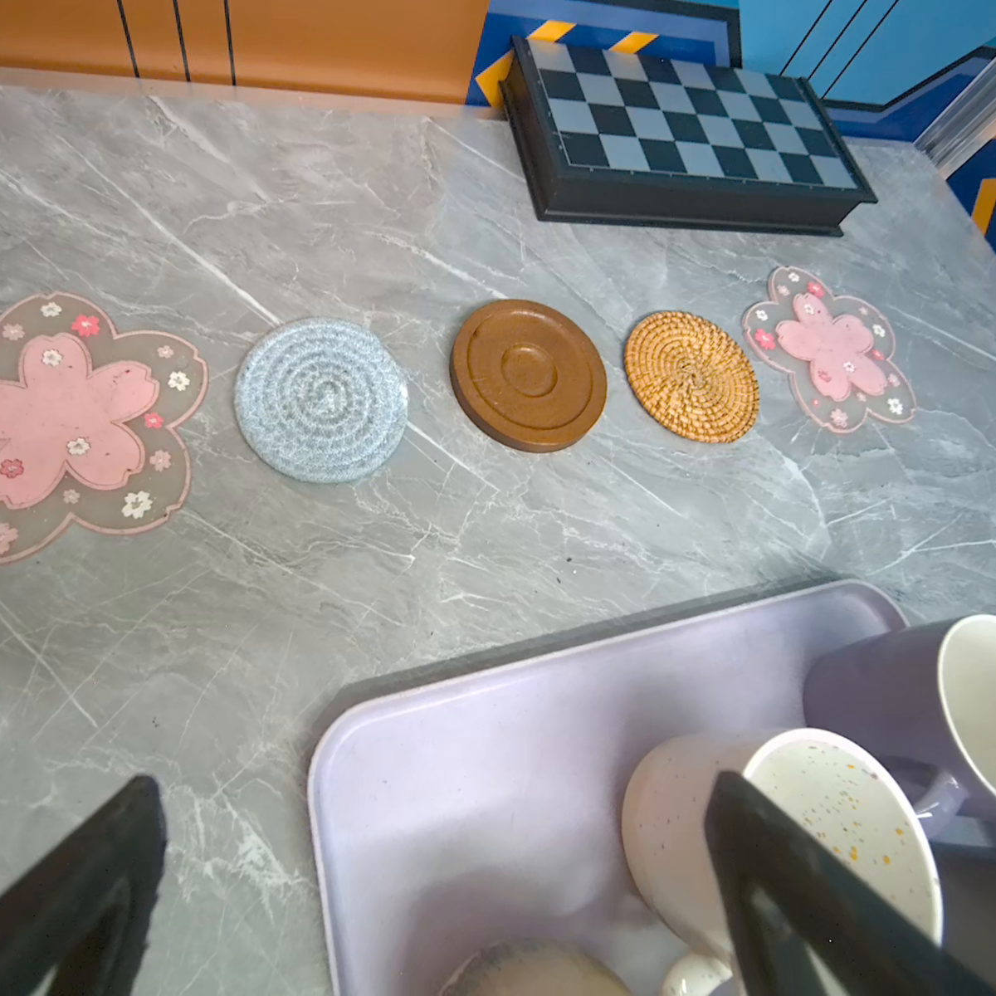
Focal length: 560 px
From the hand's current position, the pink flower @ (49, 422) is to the left.
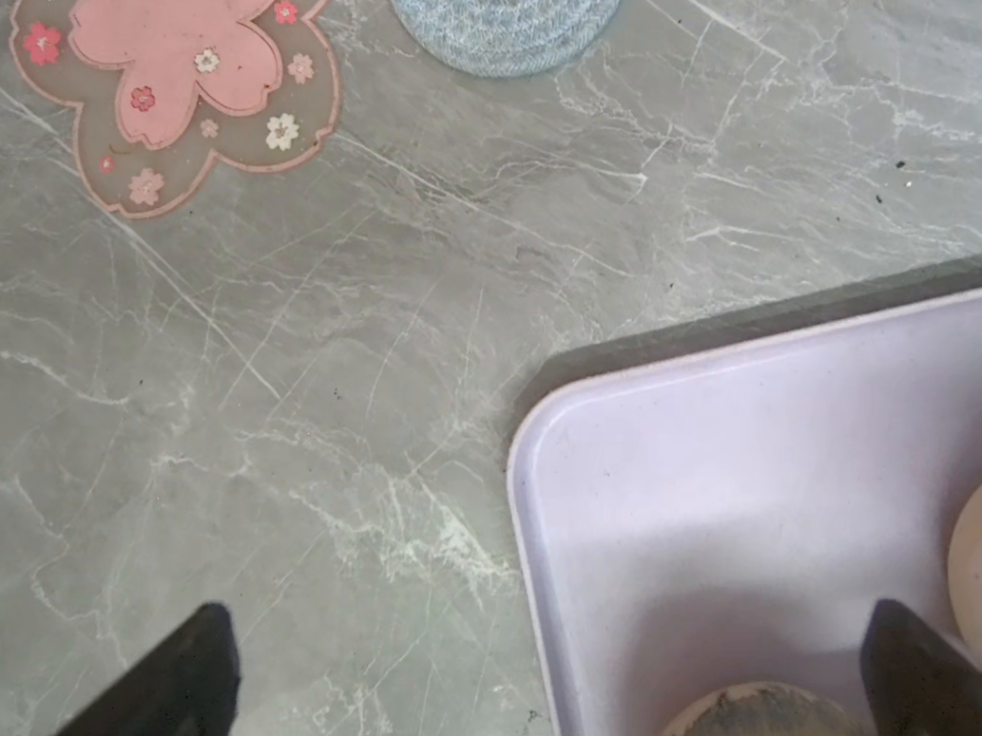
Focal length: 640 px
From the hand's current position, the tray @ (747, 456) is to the right.
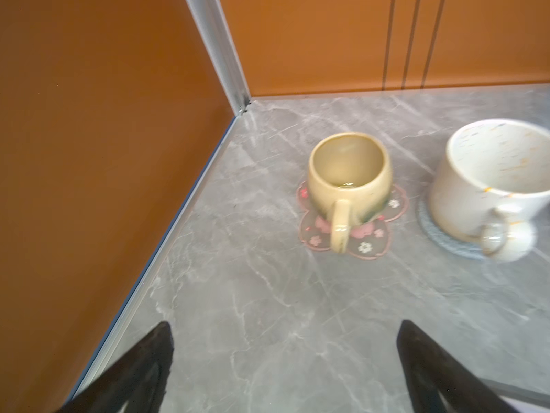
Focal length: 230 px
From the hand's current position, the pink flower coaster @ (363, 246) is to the right.
